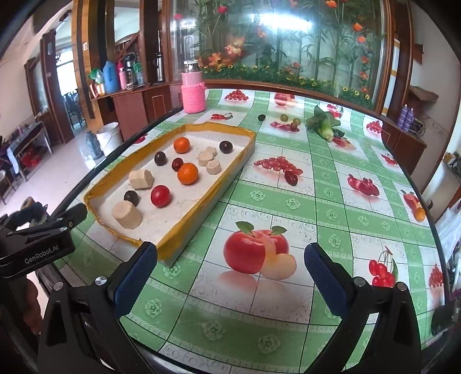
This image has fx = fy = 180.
- Suppose the beige fruit chunk @ (125, 212) gets flicked horizontally so it leaves the picture as soon as possible. Does it go left or right?
- left
- If each half of the frame held a separate inventory, which half's inventory, right or left, would contain the beige fruit chunk @ (125, 212)?
- left
- If pixel size alone were used to judge real size, would that method overestimate or underestimate the tan chunk @ (213, 167) relative to the beige fruit chunk @ (125, 212)?
- underestimate
